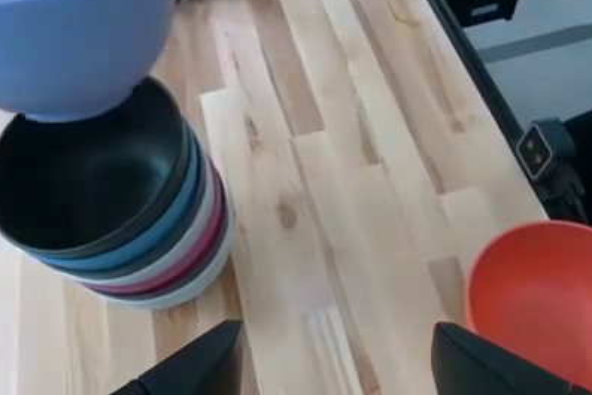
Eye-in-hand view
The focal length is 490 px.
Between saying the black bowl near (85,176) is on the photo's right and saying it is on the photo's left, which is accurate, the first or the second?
the second

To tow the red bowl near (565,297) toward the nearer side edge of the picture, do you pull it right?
yes

